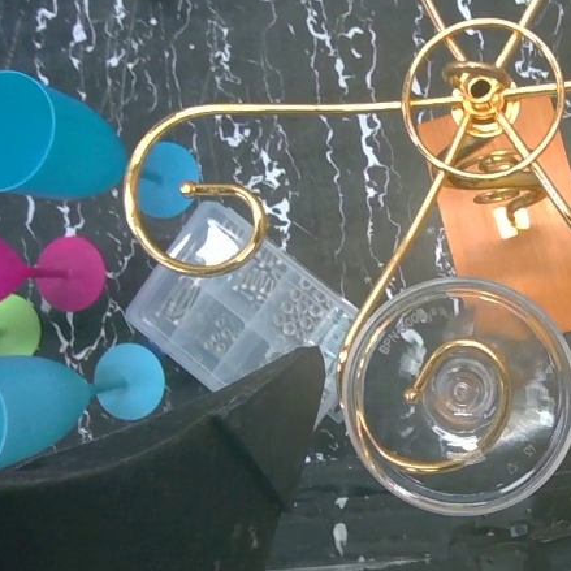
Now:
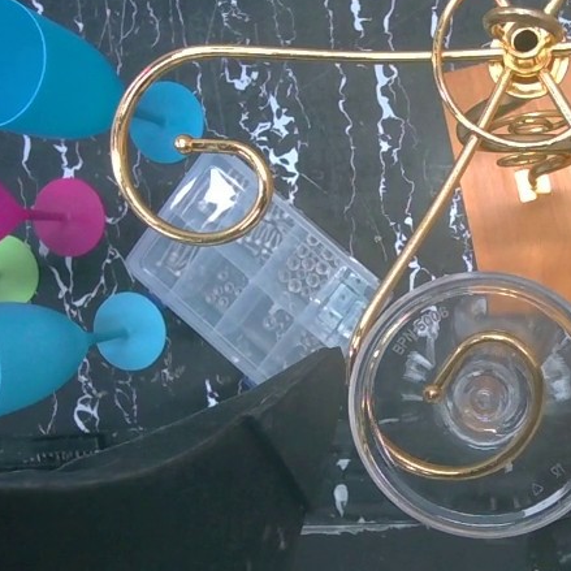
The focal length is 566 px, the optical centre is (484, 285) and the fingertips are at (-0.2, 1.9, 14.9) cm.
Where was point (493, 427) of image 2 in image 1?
[472, 418]
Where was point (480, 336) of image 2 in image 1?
[458, 340]
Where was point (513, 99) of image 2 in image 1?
[475, 139]
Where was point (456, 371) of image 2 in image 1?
[436, 370]
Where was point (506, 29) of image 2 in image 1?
[463, 79]
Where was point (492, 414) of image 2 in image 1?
[469, 405]
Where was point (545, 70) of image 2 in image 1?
[500, 113]
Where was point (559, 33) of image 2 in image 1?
[508, 80]
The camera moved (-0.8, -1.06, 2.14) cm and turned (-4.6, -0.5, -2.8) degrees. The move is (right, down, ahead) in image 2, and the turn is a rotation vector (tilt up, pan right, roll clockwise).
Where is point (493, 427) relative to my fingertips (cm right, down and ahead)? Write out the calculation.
Match in image 1: (472, 418)
Lens distortion: small
With the camera's turn undone = (472, 418) rotated by (4.6, 0.5, 2.8) degrees = (472, 370)
Parallax in y = 370 − 427 = -57 px
Pixels from centre = 370 − 285 = 85 px
Depth = (focal length × move down − pixels from centre × move ahead) / parallax = (566 × (-1.06) − 85 × 2.14) / (-57) = (-599.96 − 181.9) / (-57) = -781.86 / (-57) = 13.7 cm
Right of the camera = (x − centre x) × depth / focal length = (493 − 484) × 13.7 / 566 = 0.2 cm
Down from the camera = (y − centre y) × depth / focal length = (427 − 285) × 13.7 / 566 = 3.4 cm
From the fingertips = (right, down, depth) − fingertips = (0.2, 3.4, 13.7) − (-0.2, 1.9, 14.9) = (0.4, 1.5, -1.2) cm
Would closing now pinch that exact spot? yes
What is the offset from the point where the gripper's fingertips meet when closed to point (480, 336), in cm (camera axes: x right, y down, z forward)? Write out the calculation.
Match in image 1: (458, 340)
Lens distortion: small
With the camera's turn undone = (458, 340) rotated by (4.6, 0.5, 2.8) degrees = (462, 293)
Parallax in y = 293 − 336 = -43 px
Pixels from centre = 293 − 285 = 8 px
Depth = (focal length × move down − pixels from centre × move ahead) / parallax = (566 × (-1.06) − 8 × 2.14) / (-43) = (-599.96 − 17.12) / (-43) = -617.08 / (-43) = 14.4 cm
Right of the camera = (x − centre x) × depth / focal length = (480 − 484) × 14.4 / 566 = -0.1 cm
Down from the camera = (y − centre y) × depth / focal length = (336 − 285) × 14.4 / 566 = 1.3 cm
From the fingertips = (right, down, depth) − fingertips = (-0.1, 1.3, 14.4) − (-0.2, 1.9, 14.9) = (0.1, -0.6, -0.5) cm
Would closing now pinch that exact spot? yes
